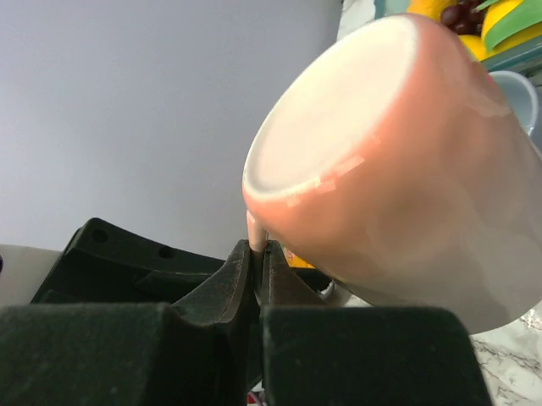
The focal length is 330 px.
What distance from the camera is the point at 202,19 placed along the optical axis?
0.663 m

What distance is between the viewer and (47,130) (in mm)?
612

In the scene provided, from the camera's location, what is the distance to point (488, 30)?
1.007 ft

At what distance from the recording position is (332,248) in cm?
9.5

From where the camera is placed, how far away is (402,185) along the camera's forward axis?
0.081 metres

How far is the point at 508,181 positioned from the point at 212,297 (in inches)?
3.32

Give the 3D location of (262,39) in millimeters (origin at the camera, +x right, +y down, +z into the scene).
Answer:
(-24, -356, 710)

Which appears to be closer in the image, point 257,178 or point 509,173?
point 509,173

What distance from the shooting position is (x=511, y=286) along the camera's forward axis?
0.104 m

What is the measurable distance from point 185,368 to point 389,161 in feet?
0.200

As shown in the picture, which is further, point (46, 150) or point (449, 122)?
point (46, 150)

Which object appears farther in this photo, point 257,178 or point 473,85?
point 257,178

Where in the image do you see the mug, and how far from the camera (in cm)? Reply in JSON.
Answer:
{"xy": [406, 161], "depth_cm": 7.8}

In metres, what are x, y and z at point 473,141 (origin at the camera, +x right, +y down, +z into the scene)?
(0.049, -0.015, 0.080)

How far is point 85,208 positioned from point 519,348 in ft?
2.349

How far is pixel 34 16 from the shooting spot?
0.570 m

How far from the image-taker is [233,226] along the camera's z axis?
2.540 feet
